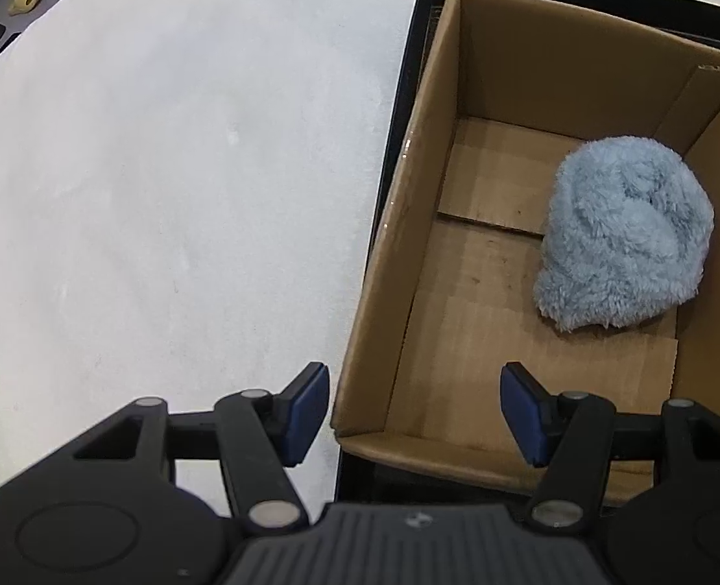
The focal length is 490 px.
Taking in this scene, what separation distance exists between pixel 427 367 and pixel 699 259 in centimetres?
13.1

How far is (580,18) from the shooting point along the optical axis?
166mm

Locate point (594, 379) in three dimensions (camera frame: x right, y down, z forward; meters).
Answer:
(0.107, 0.042, 0.201)

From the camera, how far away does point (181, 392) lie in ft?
0.814

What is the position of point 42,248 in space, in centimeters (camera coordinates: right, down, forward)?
(-24.1, -2.8, 30.5)

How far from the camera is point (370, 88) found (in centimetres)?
28.7

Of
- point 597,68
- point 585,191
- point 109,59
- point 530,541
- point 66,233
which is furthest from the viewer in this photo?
point 109,59

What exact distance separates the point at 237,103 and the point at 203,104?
1.12 inches

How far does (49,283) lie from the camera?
0.293 m

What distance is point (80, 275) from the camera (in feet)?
0.944

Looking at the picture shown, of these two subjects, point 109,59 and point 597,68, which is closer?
point 597,68

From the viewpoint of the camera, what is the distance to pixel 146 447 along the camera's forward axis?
0.265 feet

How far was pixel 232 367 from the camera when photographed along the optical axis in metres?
0.247

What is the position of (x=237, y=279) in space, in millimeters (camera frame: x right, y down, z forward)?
(-69, -6, 263)

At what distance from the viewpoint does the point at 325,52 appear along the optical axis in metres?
0.306

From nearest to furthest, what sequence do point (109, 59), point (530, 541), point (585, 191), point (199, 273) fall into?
1. point (530, 541)
2. point (585, 191)
3. point (199, 273)
4. point (109, 59)

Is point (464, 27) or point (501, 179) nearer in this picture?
point (464, 27)

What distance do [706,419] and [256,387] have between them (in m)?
0.207

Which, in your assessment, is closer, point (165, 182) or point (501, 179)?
point (501, 179)

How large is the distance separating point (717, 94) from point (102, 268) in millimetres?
369

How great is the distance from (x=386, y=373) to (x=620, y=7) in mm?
291

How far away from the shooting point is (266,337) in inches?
9.81
